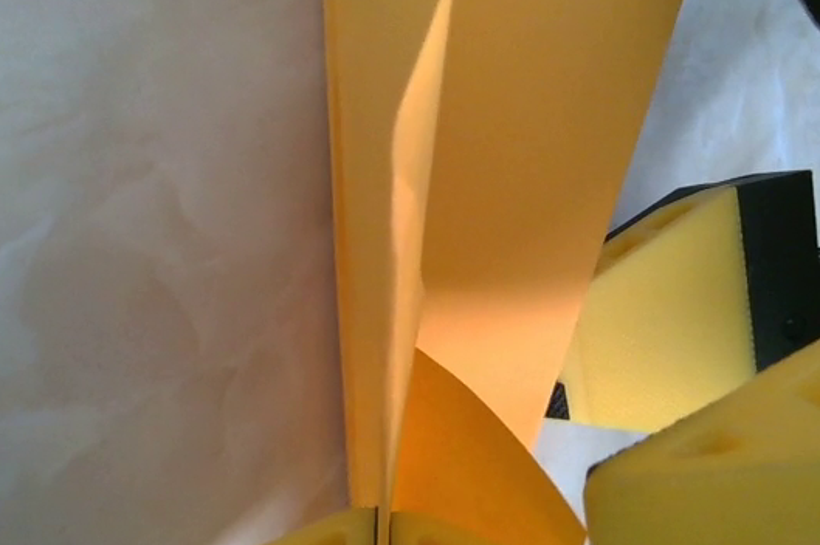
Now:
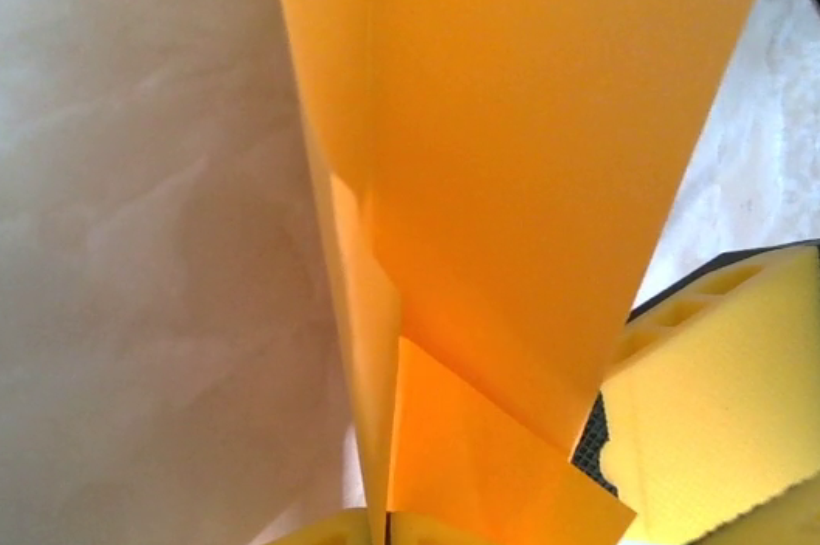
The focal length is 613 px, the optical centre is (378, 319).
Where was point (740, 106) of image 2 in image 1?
[725, 84]
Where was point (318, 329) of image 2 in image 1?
[208, 379]
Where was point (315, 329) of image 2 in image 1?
[204, 380]
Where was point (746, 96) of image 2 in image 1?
[733, 73]
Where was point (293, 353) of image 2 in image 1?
[180, 409]
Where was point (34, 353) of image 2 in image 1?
out of view
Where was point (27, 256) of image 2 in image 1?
out of view
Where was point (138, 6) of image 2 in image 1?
out of view
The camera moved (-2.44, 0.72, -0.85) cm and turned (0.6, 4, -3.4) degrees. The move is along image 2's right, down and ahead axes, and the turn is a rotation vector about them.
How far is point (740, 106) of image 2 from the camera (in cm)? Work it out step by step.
Match in image 1: (725, 84)
Lens distortion: small
Without the rotation = (725, 84) rotated by (-0.6, -4, 3.4) degrees = (682, 119)
Shift in x = 682 - 740 = -58 px
Pixels from centre = 682 - 378 = 304 px
Depth = (focal length * move right - pixels from centre * move ahead) / shift = (613 * (-2.44) - 304 * (-0.85)) / (-58) = (-1495.72 - (-258.4)) / (-58) = -1237.32 / (-58) = 21.3 cm
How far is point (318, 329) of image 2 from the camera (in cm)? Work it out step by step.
Match in image 1: (208, 379)
Lens distortion: small
Without the rotation = (208, 379) rotated by (-0.6, -4, 3.4) degrees = (157, 375)
Shift in x = 157 - 318 = -161 px
Pixels from centre = 157 - 378 = -221 px
Depth = (focal length * move right - pixels from centre * move ahead) / shift = (613 * (-2.44) - (-221) * (-0.85)) / (-161) = (-1495.72 - 187.85) / (-161) = -1683.57 / (-161) = 10.5 cm
